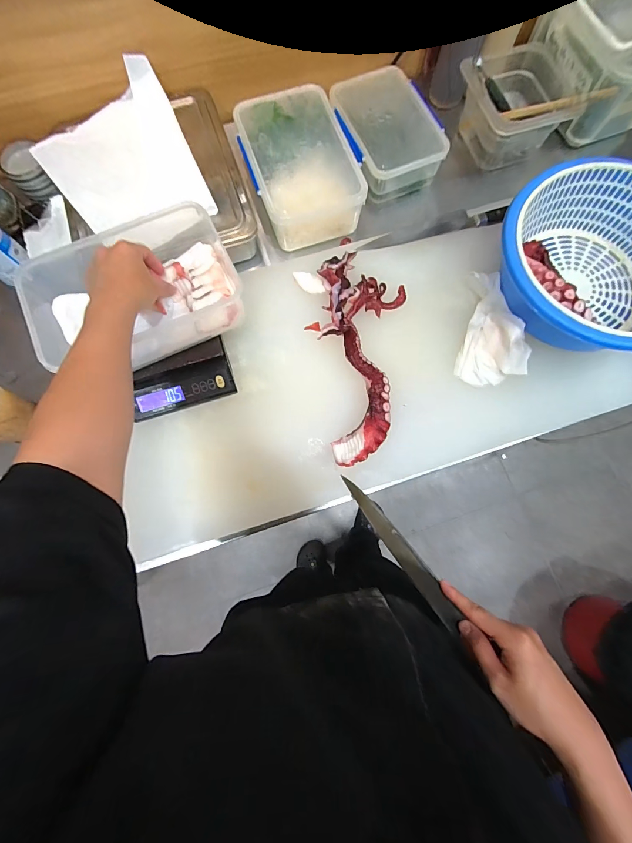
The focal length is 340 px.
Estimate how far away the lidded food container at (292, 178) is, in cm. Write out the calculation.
Edges: (277, 92), (333, 240)
Physical size: about 26.5 cm
Size in pixels = sqrt((333 - 277)^2 + (240 - 92)^2) = 158 px
Distance = focal length * physical size / size in pixels = 340 * 26.5 / 158 = 57.0 cm
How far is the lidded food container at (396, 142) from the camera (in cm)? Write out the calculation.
Edges: (366, 73), (417, 189)
Physical size: about 22.3 cm
Size in pixels = sqrt((417 - 366)^2 + (189 - 73)^2) = 127 px
Distance = focal length * physical size / size in pixels = 340 * 22.3 / 127 = 59.7 cm
